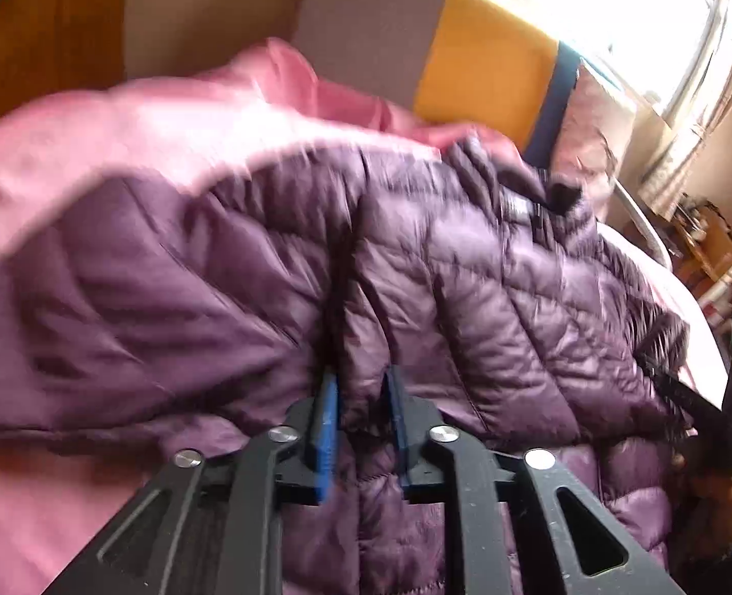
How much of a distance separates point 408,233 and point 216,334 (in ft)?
0.384

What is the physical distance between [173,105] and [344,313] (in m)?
0.357

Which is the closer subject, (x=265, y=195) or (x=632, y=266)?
(x=265, y=195)

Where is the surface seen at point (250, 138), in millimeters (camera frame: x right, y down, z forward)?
(-110, -152, 262)

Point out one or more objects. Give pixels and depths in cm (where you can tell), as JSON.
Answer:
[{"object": "purple quilted puffer jacket", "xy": [466, 289], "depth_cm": 17.2}, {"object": "pink bedspread", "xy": [84, 152]}]

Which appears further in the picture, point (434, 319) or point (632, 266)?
point (632, 266)

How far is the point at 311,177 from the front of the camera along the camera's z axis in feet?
0.616

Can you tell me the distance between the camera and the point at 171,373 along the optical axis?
0.106 metres

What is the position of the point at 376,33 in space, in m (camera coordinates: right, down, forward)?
(0.030, -0.744, 0.667)

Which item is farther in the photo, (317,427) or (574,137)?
(574,137)

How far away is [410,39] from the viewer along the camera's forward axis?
680 mm

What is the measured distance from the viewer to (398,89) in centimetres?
77.9

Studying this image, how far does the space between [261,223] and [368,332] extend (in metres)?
0.086

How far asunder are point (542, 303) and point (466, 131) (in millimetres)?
795

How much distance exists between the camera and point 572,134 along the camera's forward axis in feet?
2.541

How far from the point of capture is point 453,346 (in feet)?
0.522

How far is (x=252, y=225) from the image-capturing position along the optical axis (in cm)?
16.2

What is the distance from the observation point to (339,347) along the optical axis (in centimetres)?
14.2
